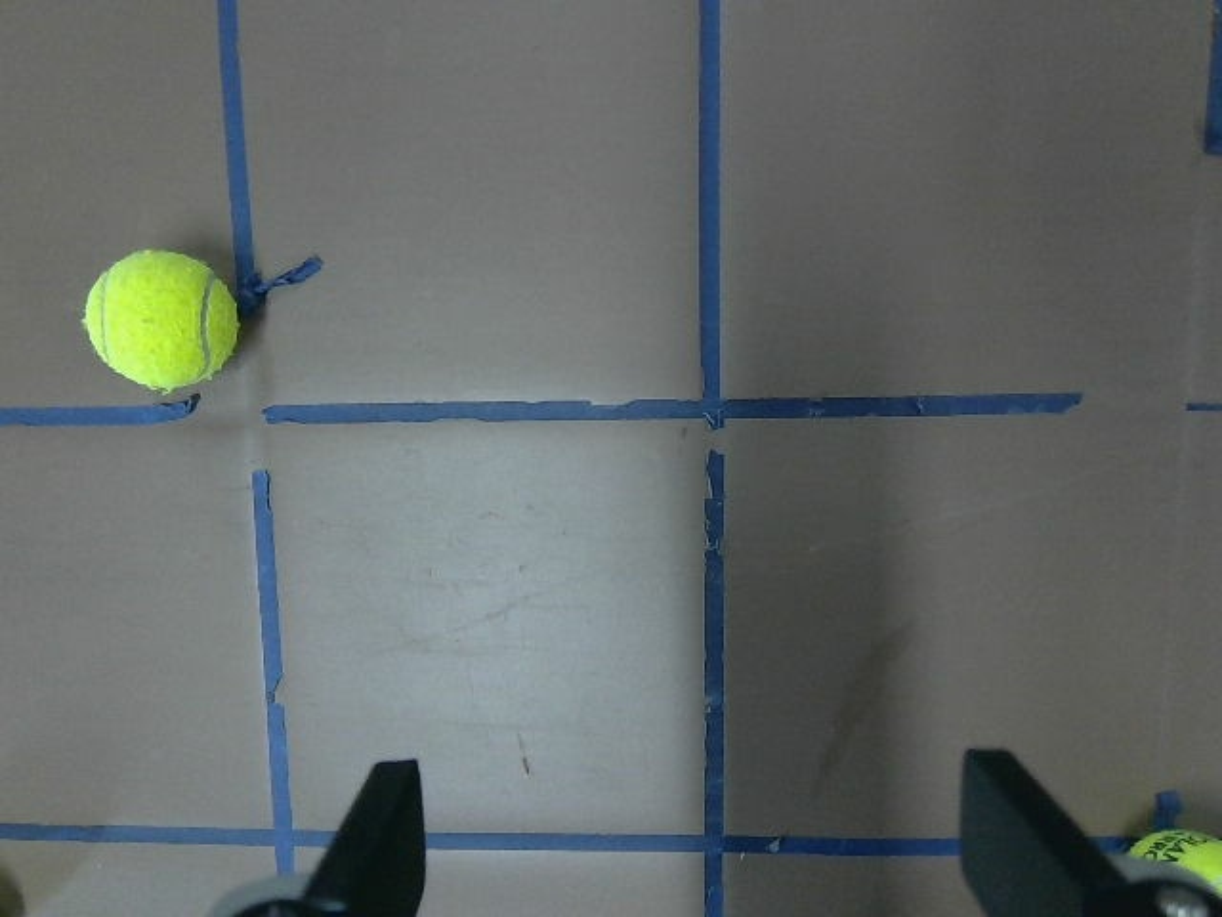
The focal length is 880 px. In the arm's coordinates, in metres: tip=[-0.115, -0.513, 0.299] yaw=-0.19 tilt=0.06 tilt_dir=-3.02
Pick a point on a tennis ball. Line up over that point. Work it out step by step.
Tennis ball: at (159, 310)
Where the gripper would land: (671, 500)
Gap right in the picture ≈ -0.235 m
Gap up in the picture ≈ 0.098 m
Picture right, in the arm's axes = (cos(yaw), sin(yaw)) = (cos(-0.19), sin(-0.19)) = (0.982, -0.189)
Picture up, in the arm's axes = (-sin(yaw), cos(yaw)) = (0.189, 0.982)
Move = gap right * picture right + gap up * picture up = -0.235 * (0.982, -0.189) + 0.098 * (0.189, 0.982) = (-0.212, 0.141) m
Goal = tip + move = (-0.115, -0.513) + (-0.212, 0.141) = (-0.327, -0.372) m
Distance to move = sqrt((-0.212)^2 + 0.141^2) = 0.255 m
Lined up already (within 0.02 m)? 0.255 >= 0.02, so no
